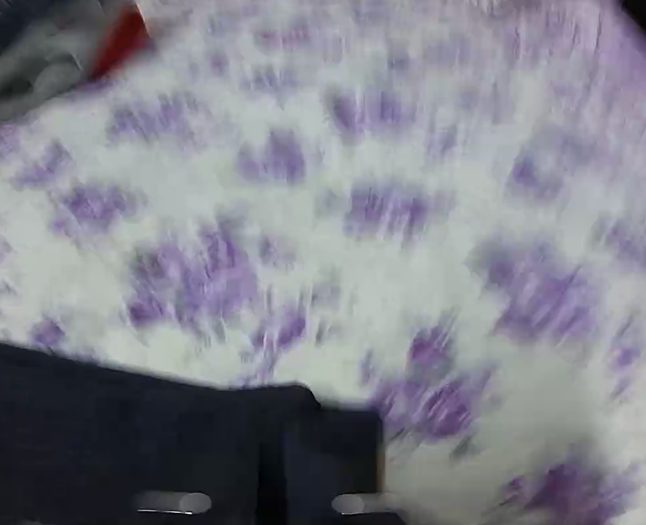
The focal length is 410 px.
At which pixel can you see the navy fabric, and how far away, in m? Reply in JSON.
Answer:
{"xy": [2, 421], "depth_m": 0.113}

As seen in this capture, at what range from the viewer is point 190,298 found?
0.158m

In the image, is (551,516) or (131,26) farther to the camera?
(131,26)

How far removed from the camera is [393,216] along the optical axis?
18.8cm

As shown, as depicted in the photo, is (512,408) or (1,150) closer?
(512,408)

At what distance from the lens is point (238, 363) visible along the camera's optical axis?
0.140 metres

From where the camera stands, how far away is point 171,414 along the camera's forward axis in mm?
119

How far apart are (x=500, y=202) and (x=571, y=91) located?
0.219 metres

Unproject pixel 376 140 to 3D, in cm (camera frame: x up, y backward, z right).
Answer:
(7.0, -22.9, 3.2)

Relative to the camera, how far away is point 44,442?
110 millimetres

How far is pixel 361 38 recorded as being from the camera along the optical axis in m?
0.333

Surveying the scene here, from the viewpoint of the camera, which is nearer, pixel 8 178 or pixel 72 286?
pixel 72 286

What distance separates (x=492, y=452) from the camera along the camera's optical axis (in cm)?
11.9

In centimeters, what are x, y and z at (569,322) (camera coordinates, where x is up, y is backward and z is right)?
(-2.2, -15.3, 10.7)

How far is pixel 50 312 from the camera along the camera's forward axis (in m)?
0.150

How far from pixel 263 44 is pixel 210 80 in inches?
2.99

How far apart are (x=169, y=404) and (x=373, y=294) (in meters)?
0.086

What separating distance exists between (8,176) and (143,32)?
0.766 ft
